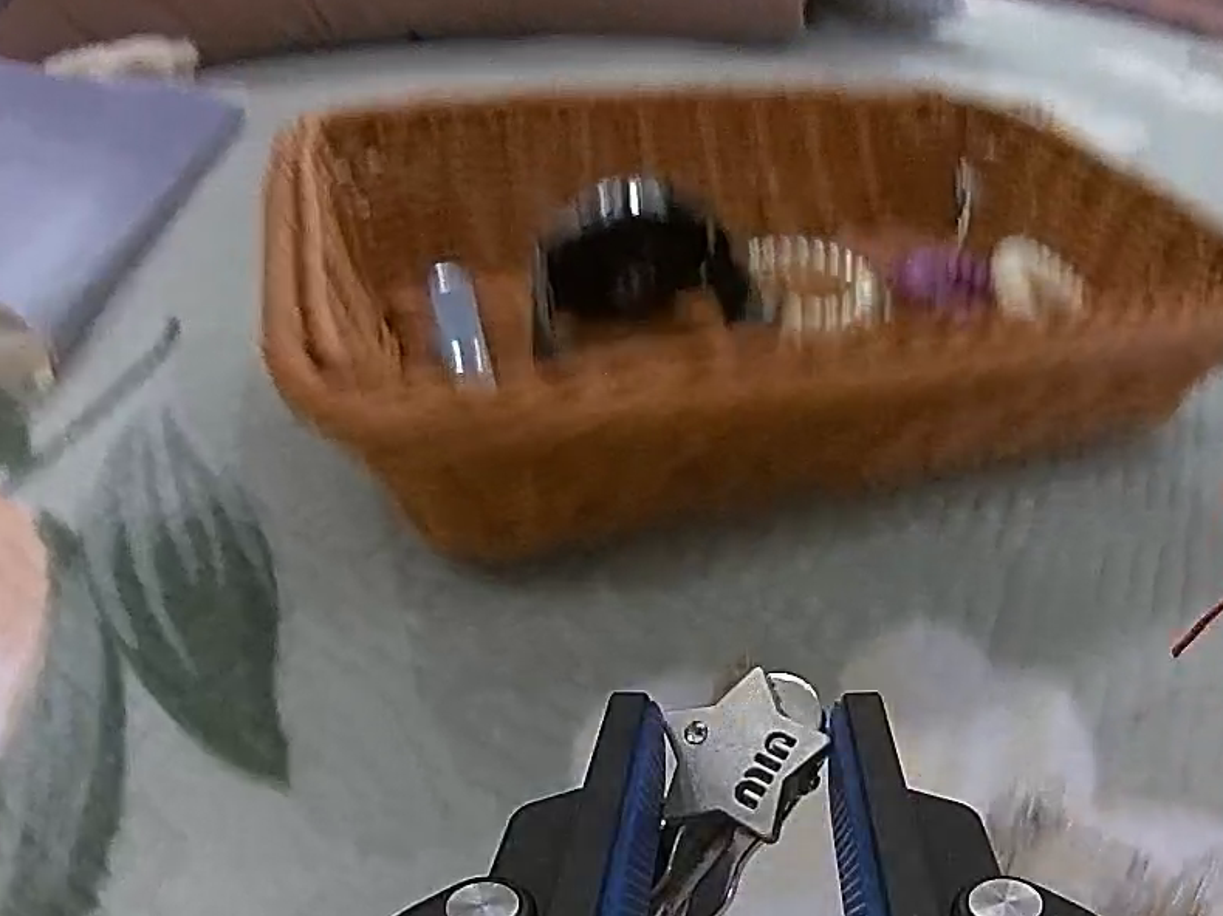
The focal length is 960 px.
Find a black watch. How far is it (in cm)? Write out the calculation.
Pixel: (627, 268)
Endpoints: (536, 275), (732, 242)
Size in pixels = √((732 − 536)² + (275 − 242)²) = 199 px
Real size ≈ 5.3 cm
Depth = focal length × real size / size in pixels = 960 × 5.3 / 199 = 25.6 cm
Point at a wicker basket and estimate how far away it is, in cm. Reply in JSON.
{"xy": [774, 407], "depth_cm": 18.1}
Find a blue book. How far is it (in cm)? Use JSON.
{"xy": [0, 191], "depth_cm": 27.6}
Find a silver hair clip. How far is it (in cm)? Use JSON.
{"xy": [746, 766], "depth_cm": 11.3}
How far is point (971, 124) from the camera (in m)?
0.370
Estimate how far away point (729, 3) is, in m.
0.652
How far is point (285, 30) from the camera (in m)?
0.543
